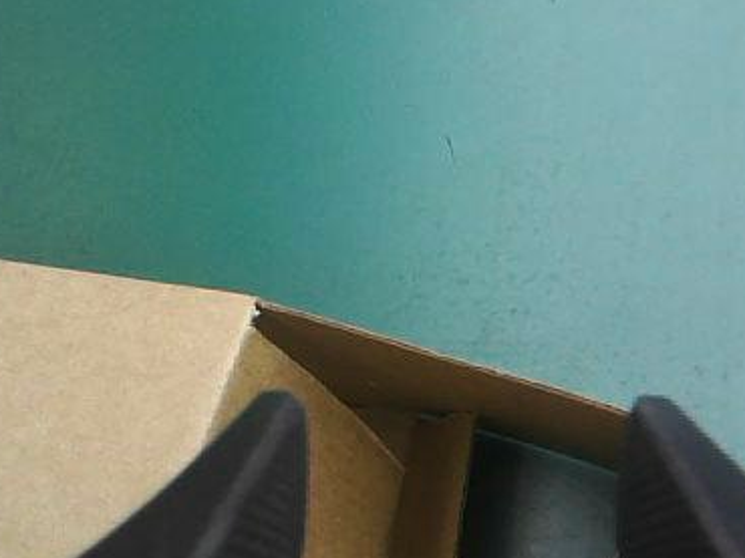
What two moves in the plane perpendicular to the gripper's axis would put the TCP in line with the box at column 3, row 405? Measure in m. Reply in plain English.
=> Shift 0.106 m left and 0.053 m down.
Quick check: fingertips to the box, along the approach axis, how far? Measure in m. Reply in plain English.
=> Estimated 0.098 m.
